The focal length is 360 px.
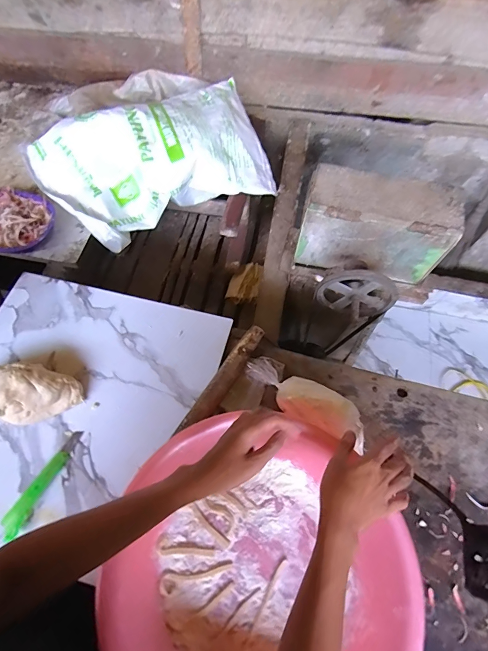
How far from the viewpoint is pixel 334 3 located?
1119mm

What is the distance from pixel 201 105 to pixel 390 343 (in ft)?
3.984

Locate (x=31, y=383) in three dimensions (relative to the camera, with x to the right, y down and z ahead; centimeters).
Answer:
(-35.8, 9.8, 60.4)

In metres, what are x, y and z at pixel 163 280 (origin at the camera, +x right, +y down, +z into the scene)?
(-0.275, -0.155, 1.225)

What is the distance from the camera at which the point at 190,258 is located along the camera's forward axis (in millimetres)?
1268

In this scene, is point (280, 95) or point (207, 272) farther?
point (280, 95)

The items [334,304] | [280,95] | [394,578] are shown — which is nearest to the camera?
[394,578]

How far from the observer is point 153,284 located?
1216mm

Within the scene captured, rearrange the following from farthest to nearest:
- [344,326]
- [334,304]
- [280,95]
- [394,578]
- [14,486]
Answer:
[280,95]
[344,326]
[334,304]
[14,486]
[394,578]

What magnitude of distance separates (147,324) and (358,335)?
2.437 ft

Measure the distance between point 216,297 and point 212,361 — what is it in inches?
20.98

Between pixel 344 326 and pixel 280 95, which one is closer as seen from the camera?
pixel 344 326

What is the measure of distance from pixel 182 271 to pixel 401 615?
41.40 inches

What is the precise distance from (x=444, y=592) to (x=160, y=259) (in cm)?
113.3

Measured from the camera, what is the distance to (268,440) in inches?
18.27

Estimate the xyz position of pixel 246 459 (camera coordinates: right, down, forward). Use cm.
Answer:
(0.3, 16.5, 44.2)

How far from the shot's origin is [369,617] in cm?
49.7

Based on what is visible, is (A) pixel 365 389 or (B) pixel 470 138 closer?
(A) pixel 365 389

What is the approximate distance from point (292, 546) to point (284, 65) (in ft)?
4.850

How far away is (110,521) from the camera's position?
40.1cm

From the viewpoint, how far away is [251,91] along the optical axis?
137.3cm

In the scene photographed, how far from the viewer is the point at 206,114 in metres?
1.082

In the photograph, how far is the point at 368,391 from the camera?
0.694 metres
